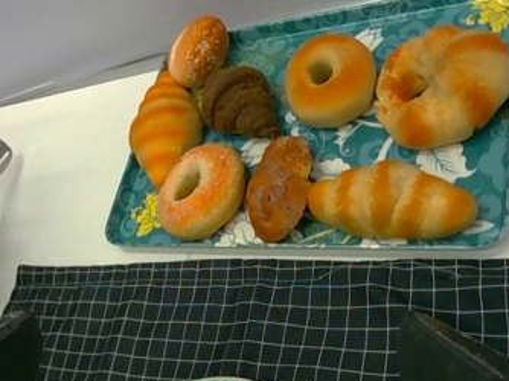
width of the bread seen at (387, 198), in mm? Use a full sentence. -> The true width of the bread seen at (387, 198) is 57 mm.
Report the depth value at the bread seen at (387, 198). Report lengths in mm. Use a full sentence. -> The bread seen at (387, 198) sits 449 mm from the camera.
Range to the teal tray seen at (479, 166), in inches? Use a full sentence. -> The z-distance from the camera to the teal tray seen at (479, 166) is 18 in.
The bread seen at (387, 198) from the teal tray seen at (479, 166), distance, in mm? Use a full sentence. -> The distance from the bread seen at (387, 198) to the teal tray seen at (479, 166) is 80 mm.
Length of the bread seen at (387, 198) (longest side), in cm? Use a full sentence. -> The longest measurement of the bread seen at (387, 198) is around 13 cm.
